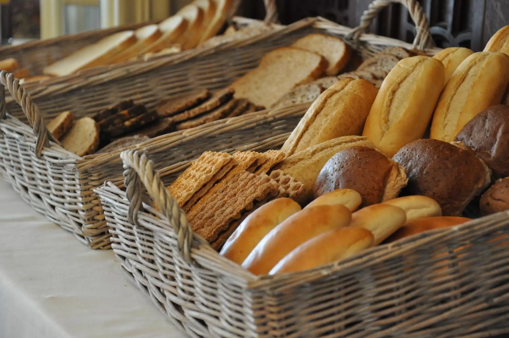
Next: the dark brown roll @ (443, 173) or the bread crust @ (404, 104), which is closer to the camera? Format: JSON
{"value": "dark brown roll"}
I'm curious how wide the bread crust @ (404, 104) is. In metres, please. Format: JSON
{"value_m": 0.070}
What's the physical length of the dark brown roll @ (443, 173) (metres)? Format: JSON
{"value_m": 0.097}
